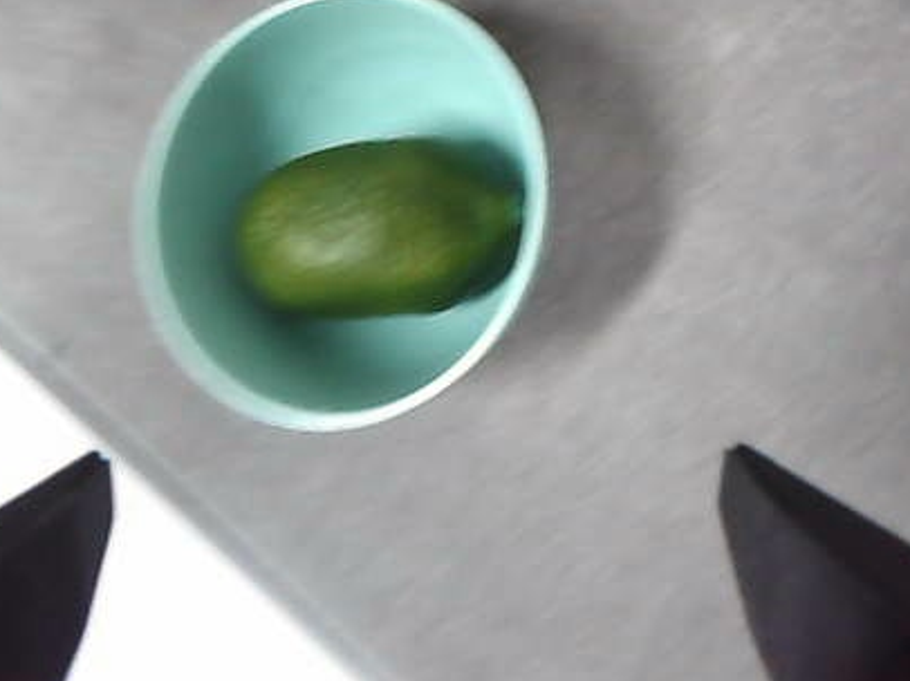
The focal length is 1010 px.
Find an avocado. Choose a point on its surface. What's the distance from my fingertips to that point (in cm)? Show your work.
Where the fingertips would meet: at (422, 481), depth ≈ 12.3 cm
Avocado: at (373, 225), depth ≈ 28.1 cm
Ahead = object depth − fingertip depth = 28.1 − 12.3 = 15.8 cm
Right of the fingertips ≈ -1.3 cm
Down from the fingertips ≈ -3.4 cm
Total distance = √(ahead² + right² + down²) = √(15.8² + (-1.3)² + (-3.4)²) = 16.2 cm
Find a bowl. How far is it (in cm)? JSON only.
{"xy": [332, 50], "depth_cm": 30.6}
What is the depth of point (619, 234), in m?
0.302
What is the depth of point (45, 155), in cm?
38.7
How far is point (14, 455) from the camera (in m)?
0.374
